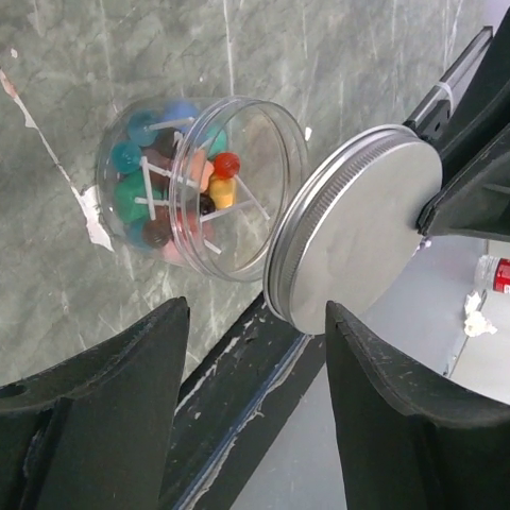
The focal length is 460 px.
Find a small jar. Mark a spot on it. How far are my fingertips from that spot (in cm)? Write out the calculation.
Where the fingertips would meet: pixel (255, 311), depth ≈ 14.9 cm
Small jar: pixel (201, 158), depth ≈ 21.4 cm
Forward = object depth − fingertip depth = 21.4 − 14.9 = 6.5 cm
Right of the fingertips ≈ -2.8 cm
Down from the fingertips ≈ -6.4 cm
Distance = √(forward² + right² + down²) = √(6.5² + (-2.8)² + (-6.4)²) = 9.5 cm
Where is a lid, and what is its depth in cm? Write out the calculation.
Position in the image: (345, 236)
Edges: (283, 319), (419, 139)
Size in the image = √((419 − 283)² + (319 − 139)²) = 226 px
Physical size ≈ 7.6 cm
Distance from the camera = focal length × physical size / size in the image = 460 × 7.6 / 226 = 15.5 cm
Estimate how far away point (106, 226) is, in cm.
21.7
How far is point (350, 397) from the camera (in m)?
0.10
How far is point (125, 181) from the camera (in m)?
0.20
